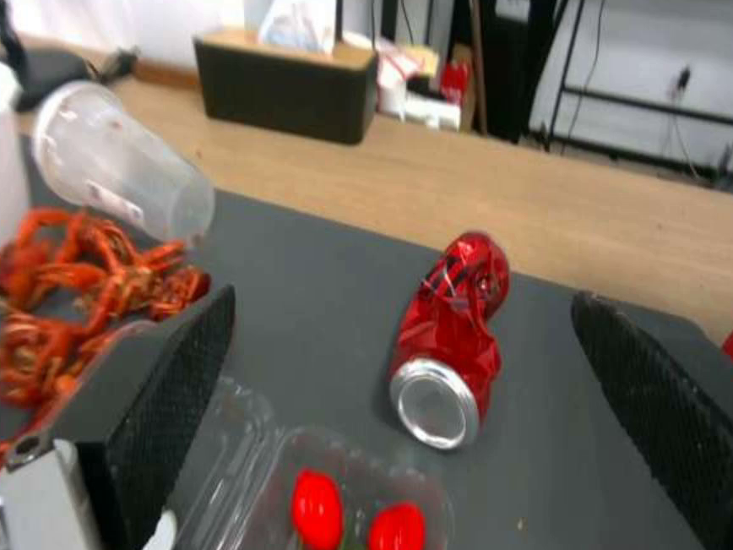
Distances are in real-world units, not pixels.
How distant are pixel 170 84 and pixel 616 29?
2.37 m

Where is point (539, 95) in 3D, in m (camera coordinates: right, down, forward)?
(1.044, -0.815, 2.470)

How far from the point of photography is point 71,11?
0.69 m

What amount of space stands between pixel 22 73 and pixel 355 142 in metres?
0.47

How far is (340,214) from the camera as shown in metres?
0.44

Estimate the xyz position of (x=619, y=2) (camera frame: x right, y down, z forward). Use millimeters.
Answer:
(1307, -1054, 2105)

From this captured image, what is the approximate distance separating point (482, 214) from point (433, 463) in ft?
0.87

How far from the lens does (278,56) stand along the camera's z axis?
1.700 feet

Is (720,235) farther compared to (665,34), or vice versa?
(665,34)

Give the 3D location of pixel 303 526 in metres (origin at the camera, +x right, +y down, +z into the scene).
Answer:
(-0.032, 0.097, 0.209)

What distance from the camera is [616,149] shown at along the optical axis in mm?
2420

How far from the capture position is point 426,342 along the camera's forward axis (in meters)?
0.28

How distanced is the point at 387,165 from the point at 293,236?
173 millimetres

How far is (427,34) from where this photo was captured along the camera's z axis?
154.9 centimetres

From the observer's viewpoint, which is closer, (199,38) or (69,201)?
(69,201)

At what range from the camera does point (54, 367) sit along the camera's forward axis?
25.3cm

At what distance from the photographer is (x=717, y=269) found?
427 mm

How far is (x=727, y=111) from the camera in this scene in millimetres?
2179

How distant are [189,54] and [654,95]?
252.4cm

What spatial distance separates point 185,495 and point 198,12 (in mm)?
548

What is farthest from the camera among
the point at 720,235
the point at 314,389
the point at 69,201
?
the point at 720,235

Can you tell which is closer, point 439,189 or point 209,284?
point 209,284

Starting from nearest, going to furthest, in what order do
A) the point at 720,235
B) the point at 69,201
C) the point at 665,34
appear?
the point at 69,201 → the point at 720,235 → the point at 665,34
